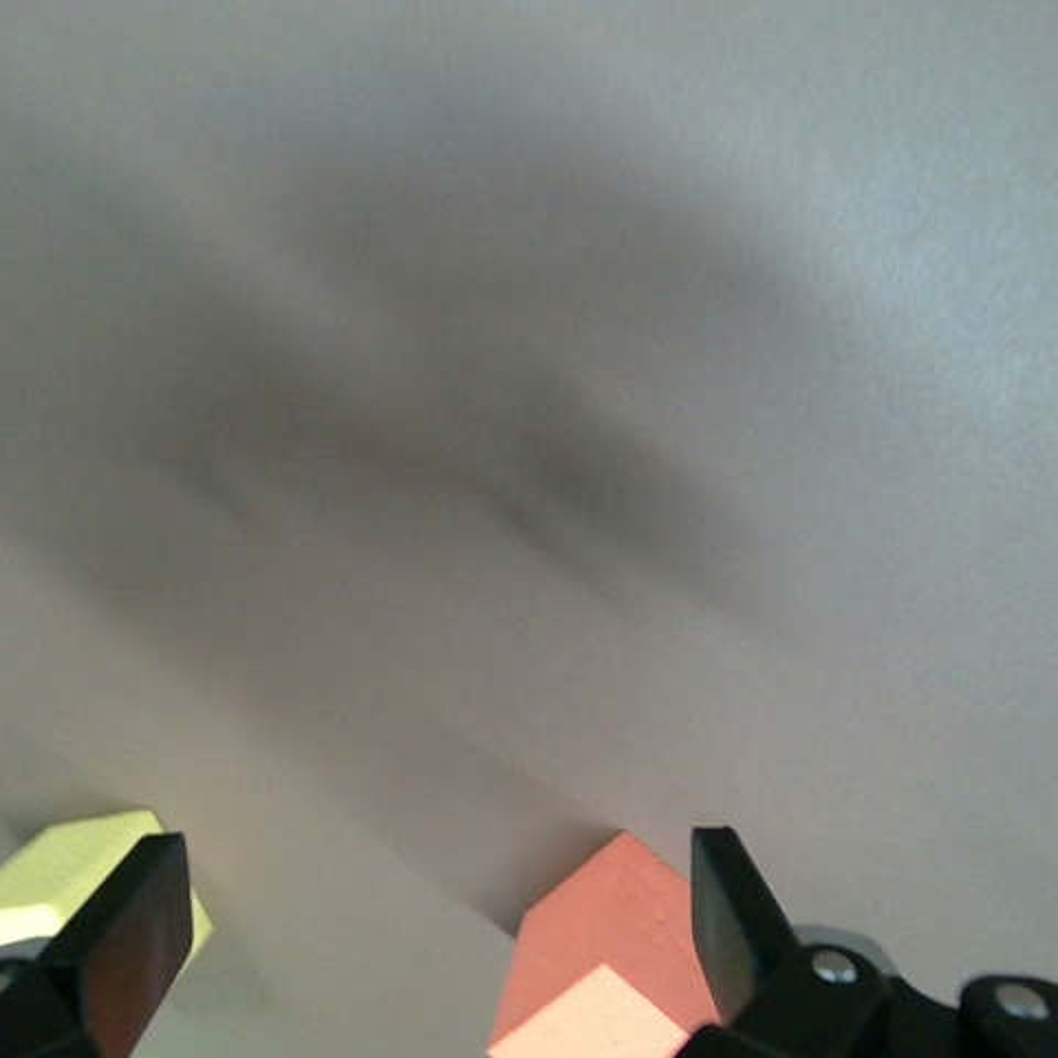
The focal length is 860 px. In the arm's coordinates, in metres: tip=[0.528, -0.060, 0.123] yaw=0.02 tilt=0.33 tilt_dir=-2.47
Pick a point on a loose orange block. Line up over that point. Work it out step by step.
Loose orange block: pixel (638, 951)
Spot straight below the gripper: (564, 596)
Error right in the picture ~ 0.033 m
Error up in the picture ~ -0.100 m
Picture right, in the arm's axes = (cos(yaw), sin(yaw)) = (cos(0.02), sin(0.02)) = (1.000, 0.020)
Picture up, in the arm's axes = (-sin(yaw), cos(yaw)) = (-0.020, 1.000)
Move = error right * picture right + error up * picture up = 0.033 * (1.000, 0.020) + (-0.100) * (-0.020, 1.000) = (0.035, -0.099) m
Target = tip + move = (0.528, -0.060) + (0.035, -0.099) = (0.563, -0.159) m
Distance to move = sqrt(0.035**2 + (-0.099)**2) = 0.105 m
Lined up before the move (within 0.02 m)? 0.105 >= 0.02, so no
